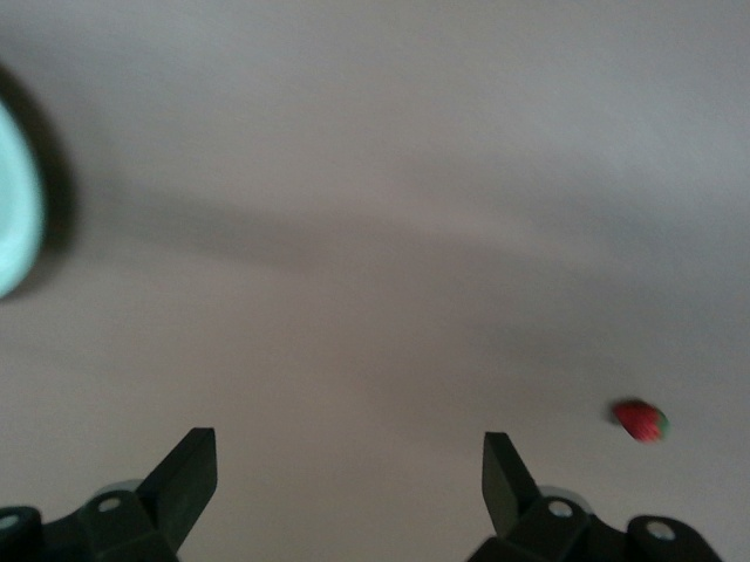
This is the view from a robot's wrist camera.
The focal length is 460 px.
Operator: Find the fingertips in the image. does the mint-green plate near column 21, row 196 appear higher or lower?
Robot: higher
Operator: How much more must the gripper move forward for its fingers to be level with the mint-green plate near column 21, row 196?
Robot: around 0.146 meters
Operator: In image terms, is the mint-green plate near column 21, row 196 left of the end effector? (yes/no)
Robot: yes
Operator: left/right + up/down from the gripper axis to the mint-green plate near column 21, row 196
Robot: 0.229 meters left, then 0.110 meters up
